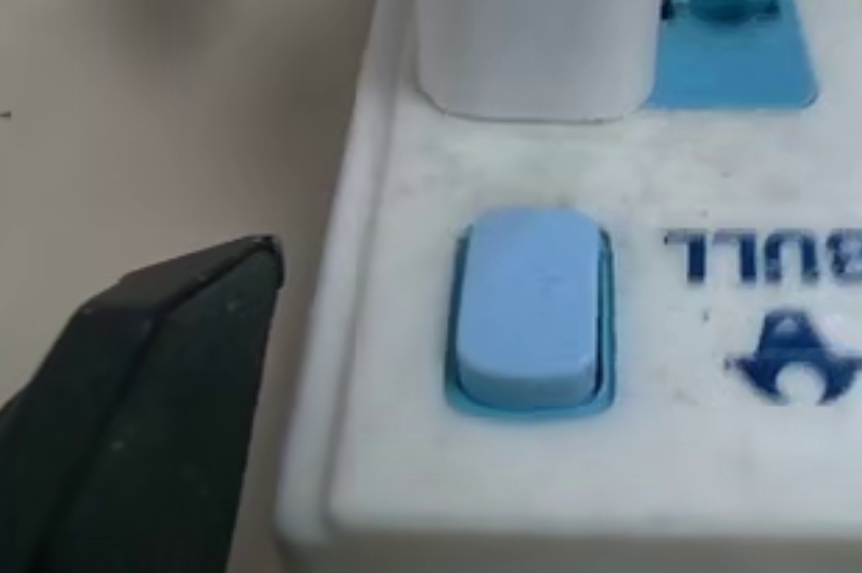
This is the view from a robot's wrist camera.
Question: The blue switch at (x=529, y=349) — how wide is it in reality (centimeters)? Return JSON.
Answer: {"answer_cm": 1.3}

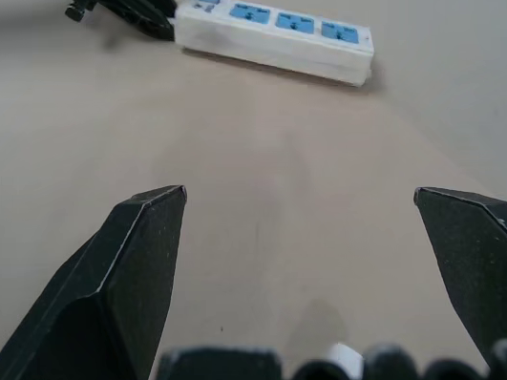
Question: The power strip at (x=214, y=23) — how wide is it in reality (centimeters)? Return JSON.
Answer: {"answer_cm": 5.3}

